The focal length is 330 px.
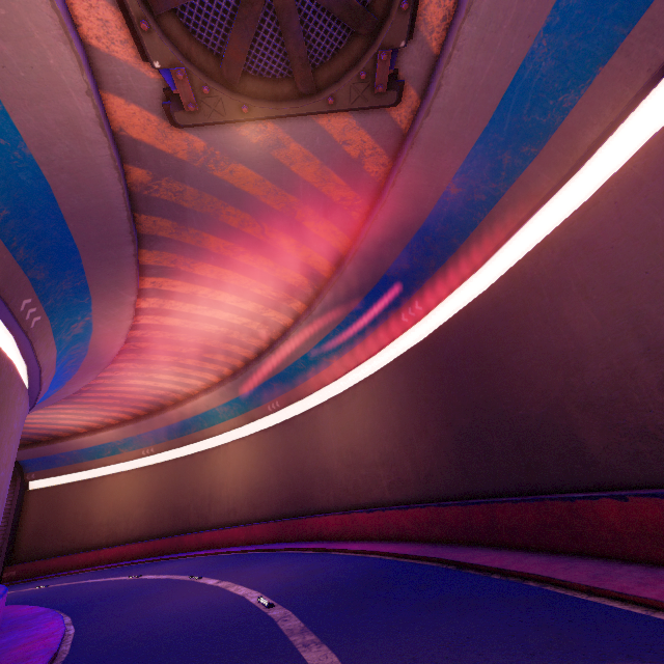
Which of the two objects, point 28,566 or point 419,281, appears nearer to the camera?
point 419,281

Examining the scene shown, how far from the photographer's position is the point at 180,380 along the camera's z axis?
998 inches

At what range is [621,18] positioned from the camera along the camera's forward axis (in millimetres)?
6305

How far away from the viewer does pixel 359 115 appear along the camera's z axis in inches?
375

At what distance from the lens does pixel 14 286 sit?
905 cm

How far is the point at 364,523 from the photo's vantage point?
53.3 ft

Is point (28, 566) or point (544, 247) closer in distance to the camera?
point (544, 247)

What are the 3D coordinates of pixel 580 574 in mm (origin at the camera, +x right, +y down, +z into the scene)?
(5084, 4957, 6793)

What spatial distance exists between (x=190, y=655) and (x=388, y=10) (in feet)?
45.9

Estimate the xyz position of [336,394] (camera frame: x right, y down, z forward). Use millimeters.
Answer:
(285, 3834, 20281)

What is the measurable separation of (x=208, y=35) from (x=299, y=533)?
22790 mm

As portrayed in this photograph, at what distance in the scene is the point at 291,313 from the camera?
18.6 m

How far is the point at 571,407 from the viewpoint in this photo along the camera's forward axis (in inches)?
340

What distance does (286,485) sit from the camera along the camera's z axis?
22812mm

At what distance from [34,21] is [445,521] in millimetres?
16850

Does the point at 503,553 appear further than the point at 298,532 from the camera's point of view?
No

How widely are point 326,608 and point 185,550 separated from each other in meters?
24.4

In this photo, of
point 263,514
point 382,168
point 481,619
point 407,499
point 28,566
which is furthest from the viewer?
point 28,566

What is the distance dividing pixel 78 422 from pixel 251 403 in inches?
692

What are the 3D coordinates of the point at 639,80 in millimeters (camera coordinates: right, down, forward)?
(6012, -4917, 6488)

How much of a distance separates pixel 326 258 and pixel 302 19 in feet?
27.8

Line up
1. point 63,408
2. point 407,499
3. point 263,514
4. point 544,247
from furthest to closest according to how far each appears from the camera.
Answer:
point 63,408
point 263,514
point 407,499
point 544,247

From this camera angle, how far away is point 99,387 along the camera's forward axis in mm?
23938
